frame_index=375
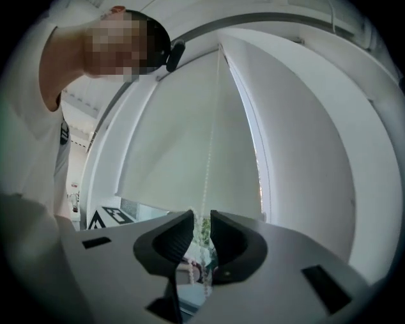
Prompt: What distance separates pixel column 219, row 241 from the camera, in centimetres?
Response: Pixel column 219, row 241 is at a depth of 7.7 centimeters.

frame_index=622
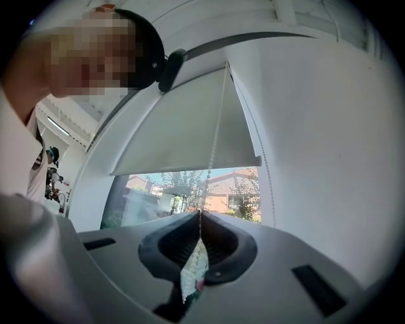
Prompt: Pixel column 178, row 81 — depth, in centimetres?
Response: Pixel column 178, row 81 is at a depth of 93.0 centimeters.

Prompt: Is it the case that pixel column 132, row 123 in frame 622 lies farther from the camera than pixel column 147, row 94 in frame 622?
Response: No.

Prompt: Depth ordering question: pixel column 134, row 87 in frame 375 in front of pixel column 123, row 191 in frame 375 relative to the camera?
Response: No.

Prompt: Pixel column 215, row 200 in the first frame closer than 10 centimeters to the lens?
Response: No.

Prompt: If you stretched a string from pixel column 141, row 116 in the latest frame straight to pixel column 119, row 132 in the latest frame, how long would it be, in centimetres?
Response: distance from pixel column 141, row 116 in the latest frame to pixel column 119, row 132 in the latest frame is roughly 29.2 centimeters

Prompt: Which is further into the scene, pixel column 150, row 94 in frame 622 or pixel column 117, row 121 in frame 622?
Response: For pixel column 150, row 94 in frame 622 versus pixel column 117, row 121 in frame 622, the deeper object is pixel column 150, row 94 in frame 622.

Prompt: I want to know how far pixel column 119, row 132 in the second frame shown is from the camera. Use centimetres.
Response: Relative to the camera, pixel column 119, row 132 in the second frame shown sits at a depth of 60.6 centimeters.

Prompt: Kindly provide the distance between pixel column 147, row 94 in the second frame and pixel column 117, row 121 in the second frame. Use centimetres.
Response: Straight-line distance, pixel column 147, row 94 in the second frame to pixel column 117, row 121 in the second frame: 48.6 centimeters.

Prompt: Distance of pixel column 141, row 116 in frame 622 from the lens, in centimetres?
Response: Pixel column 141, row 116 in frame 622 sits 79.8 centimeters from the camera.

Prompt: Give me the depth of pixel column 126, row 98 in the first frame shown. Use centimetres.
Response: Judging by eye, pixel column 126, row 98 in the first frame shown is 63.7 centimeters from the camera.

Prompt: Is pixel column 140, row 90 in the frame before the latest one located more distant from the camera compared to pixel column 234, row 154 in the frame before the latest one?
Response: Yes.

